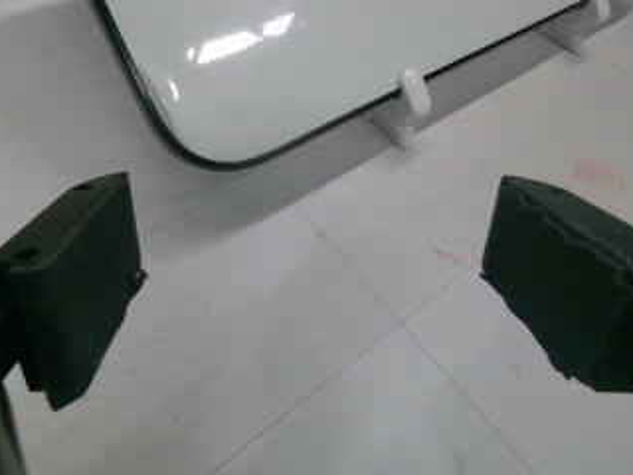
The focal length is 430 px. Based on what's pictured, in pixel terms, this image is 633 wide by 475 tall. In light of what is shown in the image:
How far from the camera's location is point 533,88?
0.277m

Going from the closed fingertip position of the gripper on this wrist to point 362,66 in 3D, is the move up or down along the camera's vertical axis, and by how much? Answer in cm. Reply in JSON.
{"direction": "up", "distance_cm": 7.2}

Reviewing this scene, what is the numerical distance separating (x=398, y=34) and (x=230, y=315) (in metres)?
0.149

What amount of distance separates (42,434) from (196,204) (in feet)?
0.338

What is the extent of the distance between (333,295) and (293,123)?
0.073 m

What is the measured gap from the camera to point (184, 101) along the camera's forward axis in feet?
0.503

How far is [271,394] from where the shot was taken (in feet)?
0.496

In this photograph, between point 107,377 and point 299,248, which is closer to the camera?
point 107,377

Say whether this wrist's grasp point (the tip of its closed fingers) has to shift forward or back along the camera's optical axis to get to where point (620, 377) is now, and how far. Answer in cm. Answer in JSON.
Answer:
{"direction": "back", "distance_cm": 3.2}

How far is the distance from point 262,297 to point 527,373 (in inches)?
4.26

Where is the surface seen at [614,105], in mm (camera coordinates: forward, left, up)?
(280, -185, 82)

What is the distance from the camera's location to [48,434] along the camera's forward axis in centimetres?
13.1

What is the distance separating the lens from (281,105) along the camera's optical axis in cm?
17.4

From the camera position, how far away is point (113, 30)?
140 mm

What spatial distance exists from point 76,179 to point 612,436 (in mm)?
240

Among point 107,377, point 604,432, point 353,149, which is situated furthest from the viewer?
point 353,149

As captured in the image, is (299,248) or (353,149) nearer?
(299,248)

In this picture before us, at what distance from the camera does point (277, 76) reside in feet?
0.564

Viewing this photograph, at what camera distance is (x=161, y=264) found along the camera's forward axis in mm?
171

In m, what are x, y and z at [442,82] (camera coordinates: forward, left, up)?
(0.265, -0.075, 0.094)

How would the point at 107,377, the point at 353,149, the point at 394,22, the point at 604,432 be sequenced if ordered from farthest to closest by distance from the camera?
the point at 353,149, the point at 394,22, the point at 604,432, the point at 107,377

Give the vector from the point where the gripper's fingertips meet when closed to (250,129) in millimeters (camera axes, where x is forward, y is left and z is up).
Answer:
(59, 23, 38)

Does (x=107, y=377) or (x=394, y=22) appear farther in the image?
(x=394, y=22)

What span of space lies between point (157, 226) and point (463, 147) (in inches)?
6.48

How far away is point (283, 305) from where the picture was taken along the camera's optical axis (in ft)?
0.560

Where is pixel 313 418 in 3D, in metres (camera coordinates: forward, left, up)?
(0.150, 0.001, -0.063)

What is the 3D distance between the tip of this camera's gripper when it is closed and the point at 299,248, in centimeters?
7.9
